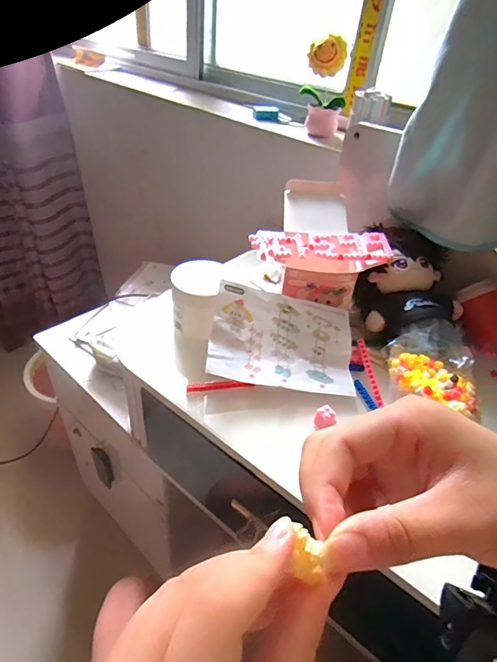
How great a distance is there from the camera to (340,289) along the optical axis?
51.3cm

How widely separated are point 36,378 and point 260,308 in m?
0.791

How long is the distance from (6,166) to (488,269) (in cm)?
117.9

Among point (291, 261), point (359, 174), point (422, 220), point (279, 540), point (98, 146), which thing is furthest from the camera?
point (98, 146)

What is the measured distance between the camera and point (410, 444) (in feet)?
0.576

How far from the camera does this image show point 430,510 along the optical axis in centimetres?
15.5

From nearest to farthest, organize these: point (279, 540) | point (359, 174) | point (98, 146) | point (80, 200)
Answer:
1. point (279, 540)
2. point (359, 174)
3. point (98, 146)
4. point (80, 200)

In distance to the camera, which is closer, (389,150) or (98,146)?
(389,150)

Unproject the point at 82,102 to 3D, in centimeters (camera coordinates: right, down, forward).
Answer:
(-41.2, -56.9, 101.3)

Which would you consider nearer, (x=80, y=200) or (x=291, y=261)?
(x=291, y=261)

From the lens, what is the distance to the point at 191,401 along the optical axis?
1.447 feet

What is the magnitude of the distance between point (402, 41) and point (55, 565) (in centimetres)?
162.4

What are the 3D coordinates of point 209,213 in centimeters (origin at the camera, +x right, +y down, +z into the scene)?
(-9.2, -28.2, 97.0)

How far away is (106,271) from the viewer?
4.478 feet

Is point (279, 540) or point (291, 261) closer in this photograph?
point (279, 540)

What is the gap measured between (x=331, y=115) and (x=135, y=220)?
0.646 meters

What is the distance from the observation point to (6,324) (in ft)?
4.671

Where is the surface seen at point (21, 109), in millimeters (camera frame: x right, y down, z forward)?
(-572, -558, 1024)

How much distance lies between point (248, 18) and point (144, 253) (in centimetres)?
61.4

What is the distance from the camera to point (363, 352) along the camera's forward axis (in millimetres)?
489

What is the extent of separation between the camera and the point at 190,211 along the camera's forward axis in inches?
39.46

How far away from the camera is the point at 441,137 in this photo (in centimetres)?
48.3

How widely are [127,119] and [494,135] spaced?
0.807 meters
